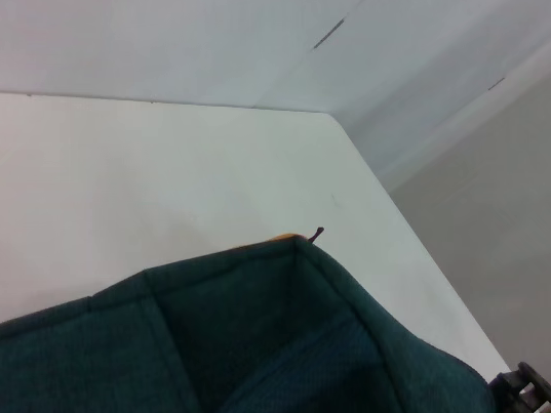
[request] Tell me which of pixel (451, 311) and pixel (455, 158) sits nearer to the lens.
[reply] pixel (451, 311)
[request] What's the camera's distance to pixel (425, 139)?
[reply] approximately 1335 mm
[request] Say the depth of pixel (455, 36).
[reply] approximately 862 mm
